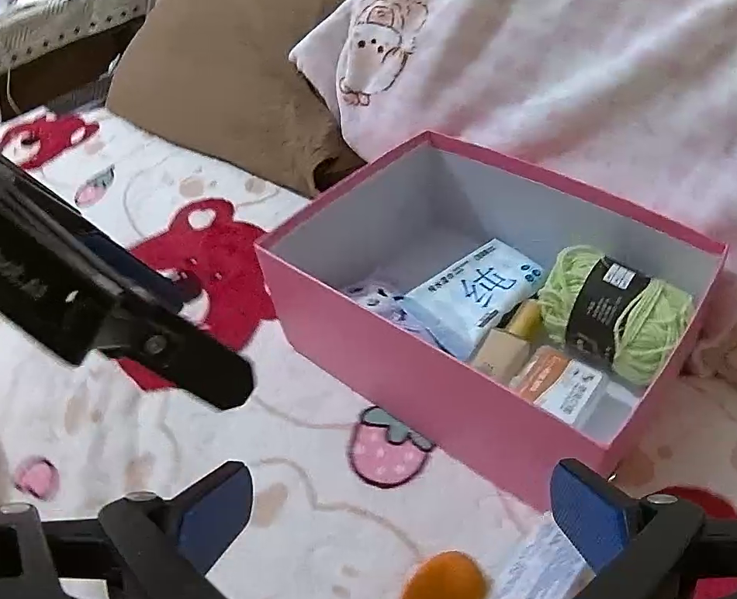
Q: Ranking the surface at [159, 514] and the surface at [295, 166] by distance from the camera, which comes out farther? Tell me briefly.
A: The surface at [295, 166] is deeper.
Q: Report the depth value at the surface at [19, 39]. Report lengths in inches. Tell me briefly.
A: Depth: 47.9 in.
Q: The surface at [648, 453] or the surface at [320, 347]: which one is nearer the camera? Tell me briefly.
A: I'd say the surface at [648, 453].
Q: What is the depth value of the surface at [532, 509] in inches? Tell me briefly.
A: 13.7 in, roughly.
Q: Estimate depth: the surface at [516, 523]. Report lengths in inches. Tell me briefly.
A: Estimated at 13.4 in.
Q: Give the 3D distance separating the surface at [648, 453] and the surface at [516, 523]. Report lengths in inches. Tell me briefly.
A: Looks like 4.2 in.
